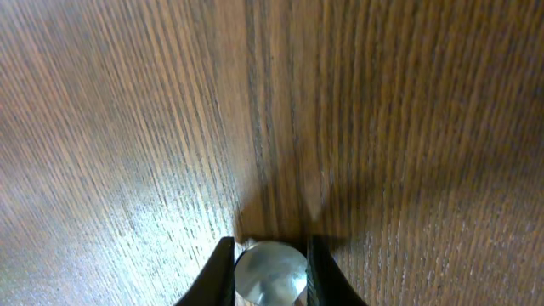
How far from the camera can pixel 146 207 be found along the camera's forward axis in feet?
0.334

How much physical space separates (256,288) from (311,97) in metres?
0.064

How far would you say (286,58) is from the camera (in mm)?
73

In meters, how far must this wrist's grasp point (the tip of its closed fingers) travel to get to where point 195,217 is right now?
0.030

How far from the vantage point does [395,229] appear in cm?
8.9

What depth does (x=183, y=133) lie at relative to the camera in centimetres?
8.7

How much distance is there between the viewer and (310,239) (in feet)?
0.297

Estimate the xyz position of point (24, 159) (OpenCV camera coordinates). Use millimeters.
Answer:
(-93, 2, 101)

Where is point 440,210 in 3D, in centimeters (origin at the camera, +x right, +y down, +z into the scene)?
(5.1, 1.7, 8.4)

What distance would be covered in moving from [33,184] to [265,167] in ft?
0.304

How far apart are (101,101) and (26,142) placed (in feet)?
0.125

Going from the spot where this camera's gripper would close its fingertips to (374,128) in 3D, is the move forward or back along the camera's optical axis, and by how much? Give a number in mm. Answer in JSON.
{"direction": "back", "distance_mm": 18}

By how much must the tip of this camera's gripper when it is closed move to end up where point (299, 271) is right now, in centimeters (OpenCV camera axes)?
(1.0, 0.6, -0.3)

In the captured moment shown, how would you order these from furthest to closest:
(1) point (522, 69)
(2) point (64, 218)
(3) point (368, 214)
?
(2) point (64, 218) → (3) point (368, 214) → (1) point (522, 69)

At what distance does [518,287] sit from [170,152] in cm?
12.4

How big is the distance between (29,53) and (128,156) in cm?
4.2

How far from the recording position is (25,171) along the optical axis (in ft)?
0.340

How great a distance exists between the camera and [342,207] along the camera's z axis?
0.089 metres

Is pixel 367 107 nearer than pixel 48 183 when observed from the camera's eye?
Yes

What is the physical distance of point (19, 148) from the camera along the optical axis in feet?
0.327

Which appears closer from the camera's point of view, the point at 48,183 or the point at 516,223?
the point at 516,223

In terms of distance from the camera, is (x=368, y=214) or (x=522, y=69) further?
(x=368, y=214)

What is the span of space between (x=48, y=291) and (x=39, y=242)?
0.106 feet

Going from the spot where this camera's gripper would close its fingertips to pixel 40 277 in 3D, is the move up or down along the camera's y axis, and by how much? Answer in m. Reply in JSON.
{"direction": "down", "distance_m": 0.025}

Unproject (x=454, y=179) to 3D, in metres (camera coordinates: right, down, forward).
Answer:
(0.053, 0.008, 0.080)

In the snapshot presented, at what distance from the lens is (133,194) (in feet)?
0.328

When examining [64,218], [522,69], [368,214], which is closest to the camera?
[522,69]
